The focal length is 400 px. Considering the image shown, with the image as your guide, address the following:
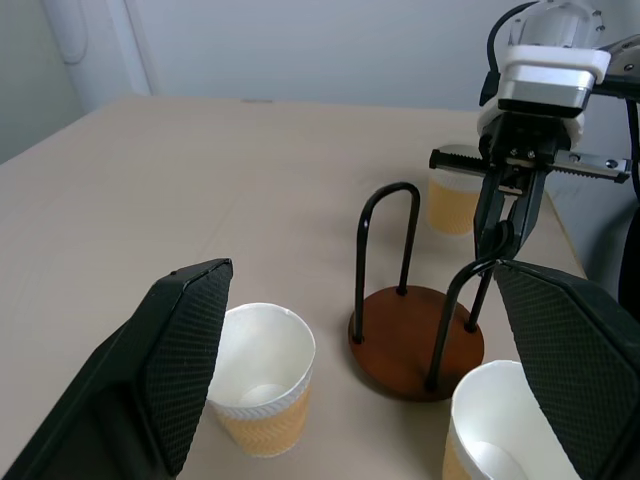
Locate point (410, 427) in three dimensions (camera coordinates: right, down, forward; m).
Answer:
(0.064, 0.130, 0.276)

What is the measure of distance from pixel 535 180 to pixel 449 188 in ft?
0.503

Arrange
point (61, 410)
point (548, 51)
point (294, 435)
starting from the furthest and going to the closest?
1. point (294, 435)
2. point (548, 51)
3. point (61, 410)

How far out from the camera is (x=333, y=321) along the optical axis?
0.346 meters

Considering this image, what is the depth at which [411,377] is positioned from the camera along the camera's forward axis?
11.68 inches

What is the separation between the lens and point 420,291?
1.188ft

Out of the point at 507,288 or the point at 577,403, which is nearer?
the point at 577,403

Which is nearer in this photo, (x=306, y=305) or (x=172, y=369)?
(x=172, y=369)

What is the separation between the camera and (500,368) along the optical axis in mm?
217

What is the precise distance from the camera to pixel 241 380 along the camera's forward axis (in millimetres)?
281

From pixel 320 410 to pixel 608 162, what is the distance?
257 millimetres

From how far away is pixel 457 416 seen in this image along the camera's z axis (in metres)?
0.232

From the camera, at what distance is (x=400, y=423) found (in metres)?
0.278

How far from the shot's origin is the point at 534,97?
21.4 cm

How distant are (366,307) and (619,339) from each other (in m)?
0.292

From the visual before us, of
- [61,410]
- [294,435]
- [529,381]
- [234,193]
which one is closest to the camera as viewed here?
[61,410]

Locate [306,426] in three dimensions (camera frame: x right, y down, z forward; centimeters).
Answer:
(-0.9, 13.1, 27.9)

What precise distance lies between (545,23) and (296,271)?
0.281 meters

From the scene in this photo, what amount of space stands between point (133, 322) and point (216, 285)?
0.027m

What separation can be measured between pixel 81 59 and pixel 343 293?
1077 millimetres

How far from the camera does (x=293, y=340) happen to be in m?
0.256

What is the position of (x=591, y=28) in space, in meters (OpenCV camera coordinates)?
(0.176, -0.139, 0.252)

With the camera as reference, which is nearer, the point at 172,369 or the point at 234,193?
the point at 172,369
